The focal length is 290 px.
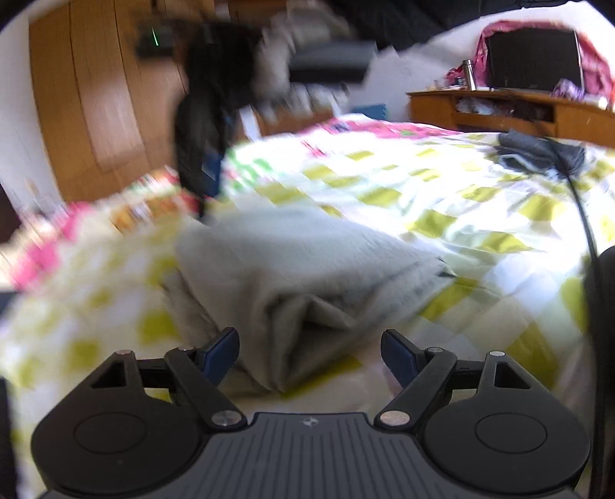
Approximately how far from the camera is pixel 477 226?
0.28 meters

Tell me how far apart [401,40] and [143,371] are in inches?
10.23

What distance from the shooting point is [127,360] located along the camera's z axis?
3.11 inches

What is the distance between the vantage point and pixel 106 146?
5.355 feet

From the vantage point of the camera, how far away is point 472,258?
23.1 centimetres

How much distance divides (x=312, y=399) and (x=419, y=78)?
2.34 m

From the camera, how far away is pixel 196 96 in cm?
16.8

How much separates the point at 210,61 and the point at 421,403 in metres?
0.22

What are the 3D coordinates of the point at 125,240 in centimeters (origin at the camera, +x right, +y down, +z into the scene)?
(-34.2, -4.6, 45.0)

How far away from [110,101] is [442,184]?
7.597 ft

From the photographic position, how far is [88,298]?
1.019ft

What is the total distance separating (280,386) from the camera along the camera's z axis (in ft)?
0.50

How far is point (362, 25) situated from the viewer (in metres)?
0.15

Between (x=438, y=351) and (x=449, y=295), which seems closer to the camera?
(x=438, y=351)

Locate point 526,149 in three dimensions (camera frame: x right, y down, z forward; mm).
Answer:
(425, -229, 411)

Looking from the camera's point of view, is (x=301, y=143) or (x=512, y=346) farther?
(x=301, y=143)

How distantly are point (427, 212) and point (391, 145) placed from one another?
1.352 feet

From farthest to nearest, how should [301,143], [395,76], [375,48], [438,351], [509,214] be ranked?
1. [395,76]
2. [301,143]
3. [509,214]
4. [375,48]
5. [438,351]

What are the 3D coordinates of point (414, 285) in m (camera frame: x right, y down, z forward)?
(0.073, 0.013, 0.191)

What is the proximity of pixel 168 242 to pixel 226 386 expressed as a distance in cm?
29.4

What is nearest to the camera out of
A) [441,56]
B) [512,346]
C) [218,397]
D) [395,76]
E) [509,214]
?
[218,397]

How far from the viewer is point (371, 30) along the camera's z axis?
150mm

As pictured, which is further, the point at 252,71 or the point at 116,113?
the point at 116,113
